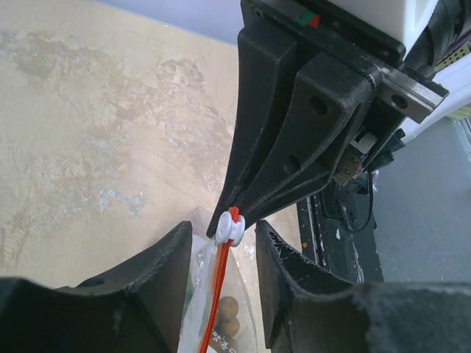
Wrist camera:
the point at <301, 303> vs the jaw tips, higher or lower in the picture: Lower.
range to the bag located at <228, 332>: 33.0cm.
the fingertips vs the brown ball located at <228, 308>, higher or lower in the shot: Higher.
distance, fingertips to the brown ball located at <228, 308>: 23.7cm.
